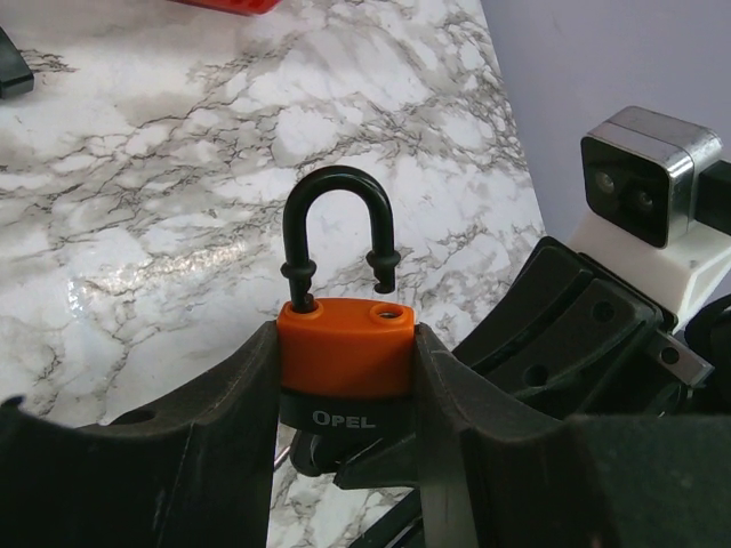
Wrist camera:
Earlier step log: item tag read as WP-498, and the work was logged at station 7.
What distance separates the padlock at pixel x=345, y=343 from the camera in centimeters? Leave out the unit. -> 13.1
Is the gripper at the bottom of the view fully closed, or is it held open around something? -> It is held partly open, with its jaws around an object.
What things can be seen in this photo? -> An orange and black padlock, a marble-patterned surface, black gripper jaws, another robotic gripper with a camera-like module, and a partly visible red item
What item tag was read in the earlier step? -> The item tag was read as WP-498.
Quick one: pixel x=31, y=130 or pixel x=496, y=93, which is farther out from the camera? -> pixel x=496, y=93
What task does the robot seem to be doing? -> It seems to be handling an unlocked padlock, possibly opening it with two grippers.
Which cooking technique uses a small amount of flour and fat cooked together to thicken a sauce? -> Making a roux
